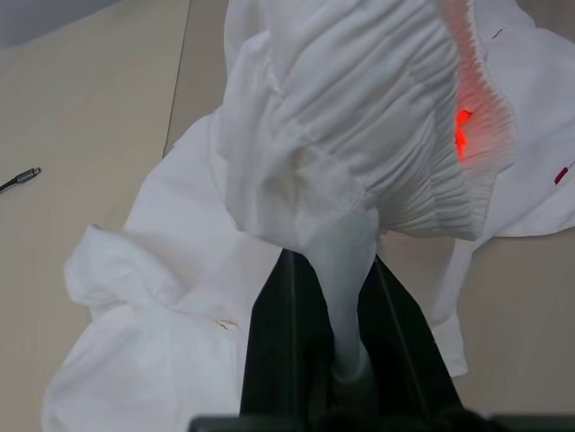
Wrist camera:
(1) How far back from the lens is pixel 536,154? (Unit: centimeters)
Solution: 20.7
(2) Who's farther from the camera here, pixel 124,320 or pixel 185,80?
Solution: pixel 185,80
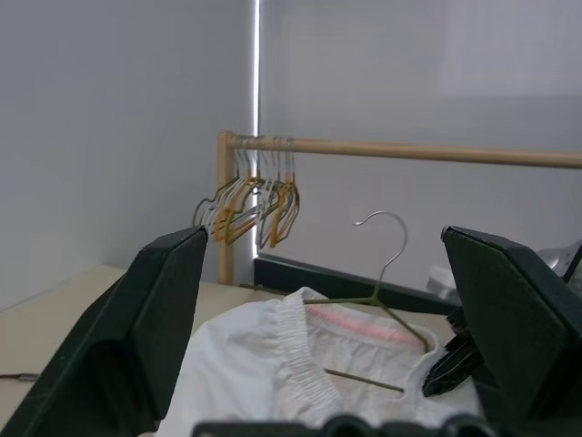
(3) How far back from the lens is pixel 116,415? (Unit: centimeters)
Solution: 6.6
(4) Who's farther from the camera here, pixel 422,149 or pixel 521,303?
Solution: pixel 422,149
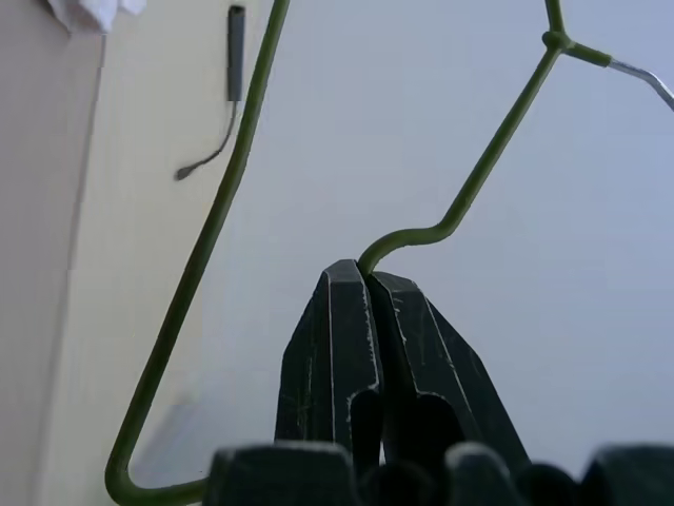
(5) How far back from the lens is pixel 510,294? (Unit: centimeters)
Solution: 61.4
(6) Who's farther from the camera here, pixel 17,284 or pixel 68,225?
Solution: pixel 68,225
